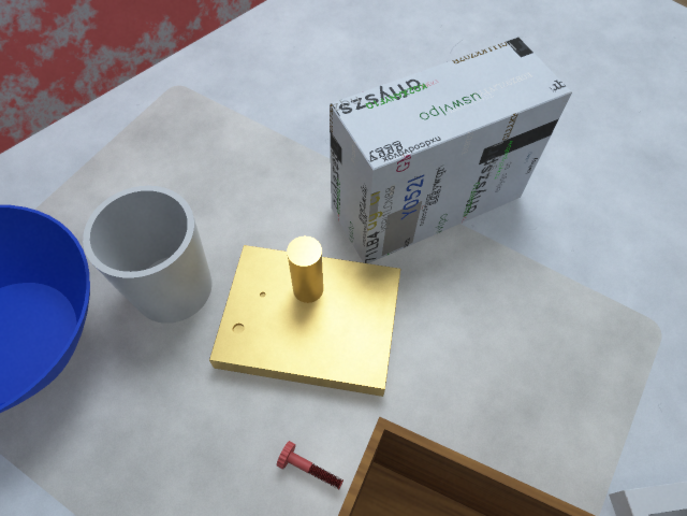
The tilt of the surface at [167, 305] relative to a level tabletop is 86°.
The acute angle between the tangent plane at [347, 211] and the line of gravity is 0°.
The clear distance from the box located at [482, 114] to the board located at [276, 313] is 0.008 m.
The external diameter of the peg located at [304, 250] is 0.025 m.
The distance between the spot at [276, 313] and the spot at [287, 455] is 0.109 m.
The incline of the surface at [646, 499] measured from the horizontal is 0°.
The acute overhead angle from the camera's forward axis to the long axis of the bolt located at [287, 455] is 64°.
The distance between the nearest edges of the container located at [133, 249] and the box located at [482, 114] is 0.119 m.
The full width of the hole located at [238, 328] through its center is 0.009 m.
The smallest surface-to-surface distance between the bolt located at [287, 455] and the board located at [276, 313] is 0.046 m.
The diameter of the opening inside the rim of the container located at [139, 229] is 0.068 m.
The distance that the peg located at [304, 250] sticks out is 0.062 m.
